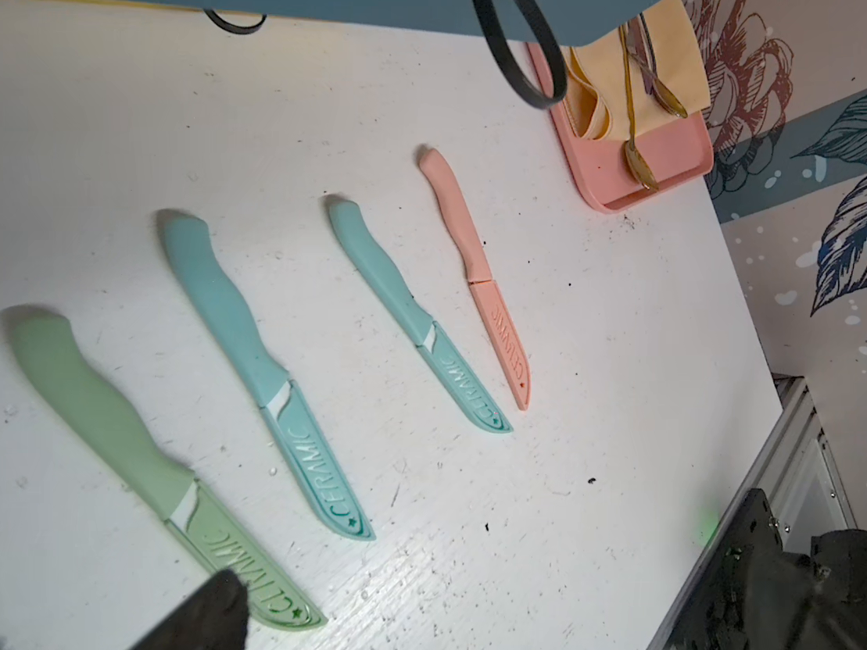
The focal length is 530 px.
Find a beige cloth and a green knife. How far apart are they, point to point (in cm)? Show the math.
Beige cloth: pixel (594, 63), depth ~ 48.4 cm
Green knife: pixel (73, 389), depth ~ 20.3 cm
Difference in the image plane ~ 34.1 cm
Depth difference = 48.4 - 20.3 = 28.1 cm
Straight-line distance = sqrt(difference in the image plane**2 + depth difference**2) = sqrt(34.1**2 + 28.1**2) = 44.2 cm
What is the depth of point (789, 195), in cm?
65.3
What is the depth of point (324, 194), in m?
0.291
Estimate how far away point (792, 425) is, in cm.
64.9
